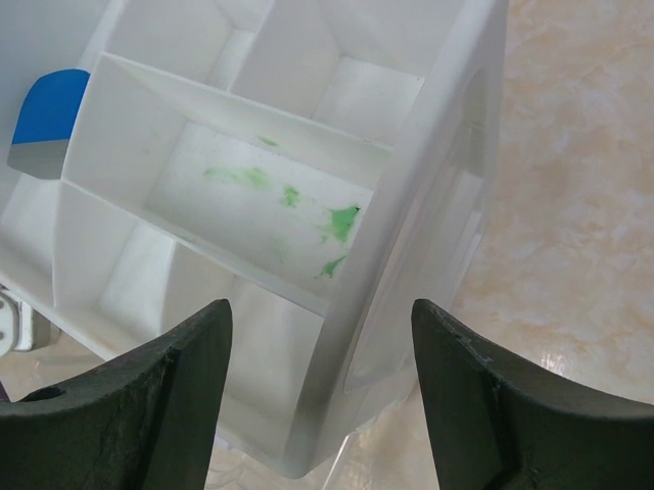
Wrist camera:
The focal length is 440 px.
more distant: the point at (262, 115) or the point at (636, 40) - The point at (636, 40)
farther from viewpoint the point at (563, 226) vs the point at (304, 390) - The point at (563, 226)
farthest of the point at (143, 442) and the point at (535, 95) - The point at (535, 95)
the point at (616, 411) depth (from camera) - 2.3 inches
